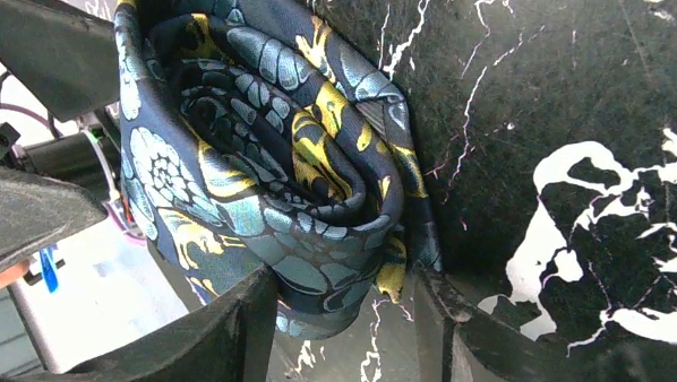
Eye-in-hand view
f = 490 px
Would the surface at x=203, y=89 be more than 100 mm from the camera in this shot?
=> Yes
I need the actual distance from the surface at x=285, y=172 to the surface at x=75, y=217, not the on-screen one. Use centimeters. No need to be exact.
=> 7 cm
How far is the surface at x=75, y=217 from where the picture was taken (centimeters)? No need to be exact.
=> 15 cm
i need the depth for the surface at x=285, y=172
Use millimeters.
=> 154 mm
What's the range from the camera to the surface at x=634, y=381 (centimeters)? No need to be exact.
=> 3 cm
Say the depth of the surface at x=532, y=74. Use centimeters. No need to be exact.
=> 11 cm
